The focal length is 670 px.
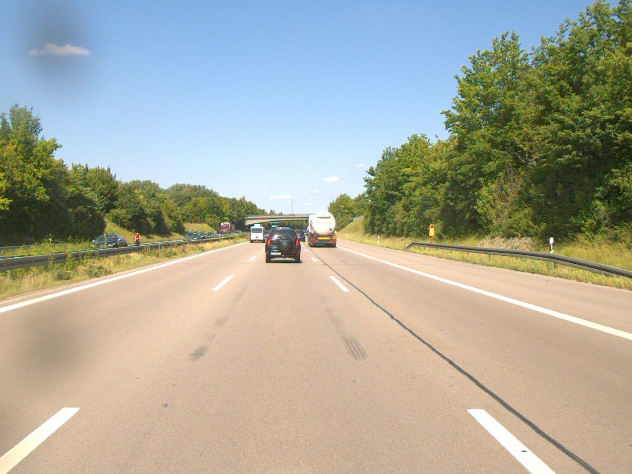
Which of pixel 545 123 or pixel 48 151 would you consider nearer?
pixel 545 123

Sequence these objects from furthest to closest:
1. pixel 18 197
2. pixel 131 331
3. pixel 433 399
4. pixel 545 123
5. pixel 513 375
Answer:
1. pixel 18 197
2. pixel 545 123
3. pixel 131 331
4. pixel 513 375
5. pixel 433 399

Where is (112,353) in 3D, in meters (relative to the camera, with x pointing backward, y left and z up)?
(-8.49, 2.61, -1.41)

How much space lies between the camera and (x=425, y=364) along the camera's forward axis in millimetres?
7967

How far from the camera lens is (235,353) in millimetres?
8433

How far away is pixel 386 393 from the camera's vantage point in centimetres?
642

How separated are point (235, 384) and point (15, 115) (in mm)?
79653

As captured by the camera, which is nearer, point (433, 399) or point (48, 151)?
point (433, 399)

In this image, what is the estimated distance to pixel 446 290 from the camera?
58.9 ft

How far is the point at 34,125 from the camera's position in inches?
3003

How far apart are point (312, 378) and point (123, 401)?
79.1 inches

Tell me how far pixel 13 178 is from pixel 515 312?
66.0 meters

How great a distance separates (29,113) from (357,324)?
2928 inches

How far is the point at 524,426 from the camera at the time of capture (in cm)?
538

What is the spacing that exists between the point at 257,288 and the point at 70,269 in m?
8.00

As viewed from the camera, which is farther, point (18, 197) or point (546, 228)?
point (18, 197)

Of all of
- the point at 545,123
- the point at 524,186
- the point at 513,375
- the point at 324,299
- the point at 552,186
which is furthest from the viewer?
the point at 524,186

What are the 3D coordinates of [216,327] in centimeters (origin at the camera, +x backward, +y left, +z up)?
(-1084, 162, -140)

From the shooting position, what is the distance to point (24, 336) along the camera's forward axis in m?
9.79

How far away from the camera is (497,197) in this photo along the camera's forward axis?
48.1 metres

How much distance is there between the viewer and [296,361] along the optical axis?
796 cm

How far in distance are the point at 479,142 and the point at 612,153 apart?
60.4 feet

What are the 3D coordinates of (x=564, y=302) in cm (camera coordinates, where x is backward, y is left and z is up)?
(-1485, -546, -137)
